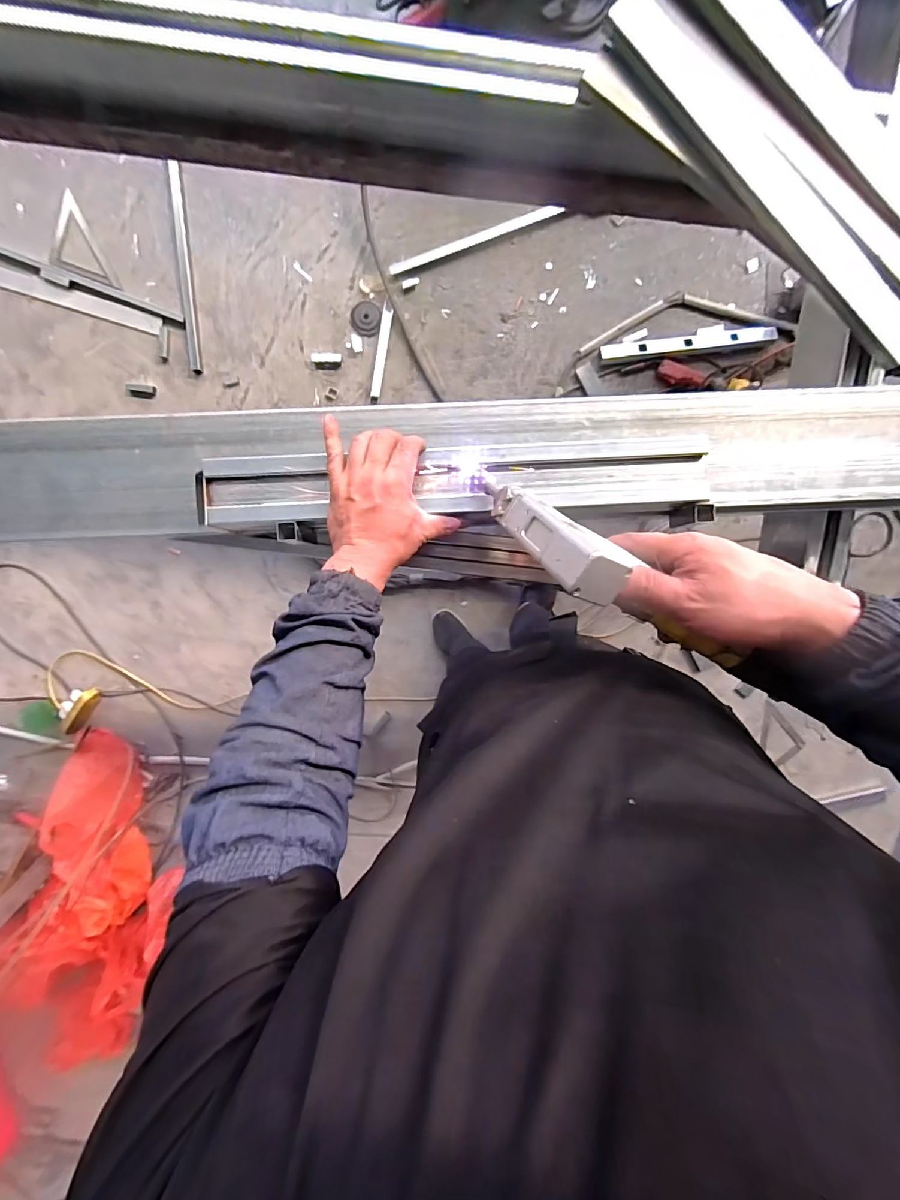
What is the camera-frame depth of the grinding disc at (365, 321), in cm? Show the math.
Opposite edges: (366, 300), (366, 337)
Real size across the line of sight ≈ 11.1 cm
Apparent size = 337 - 300 = 37 px
Focal length ≈ 450 px
Distance = focal length · real size / apparent size = 450 · 11.1 / 37 = 135.0 cm
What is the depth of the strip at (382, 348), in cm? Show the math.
Opposite edges: (389, 306), (372, 404)
Real size across the line of sight ≈ 29.5 cm
Apparent size = √((389 - 372)² + (404 - 306)²) = 99 px
Distance = focal length · real size / apparent size = 450 · 29.5 / 99 = 134.1 cm
